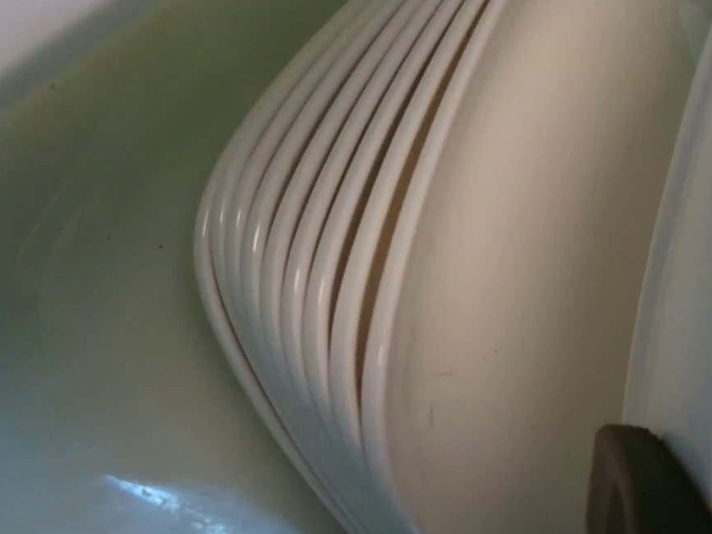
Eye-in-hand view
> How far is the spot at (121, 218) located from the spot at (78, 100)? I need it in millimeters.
29 mm
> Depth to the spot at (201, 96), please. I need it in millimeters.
195 mm
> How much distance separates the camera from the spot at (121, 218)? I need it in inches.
7.3 in
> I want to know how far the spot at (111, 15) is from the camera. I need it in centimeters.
17.9 cm
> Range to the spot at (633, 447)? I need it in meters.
0.104 m
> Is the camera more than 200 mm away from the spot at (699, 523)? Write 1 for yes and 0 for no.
0
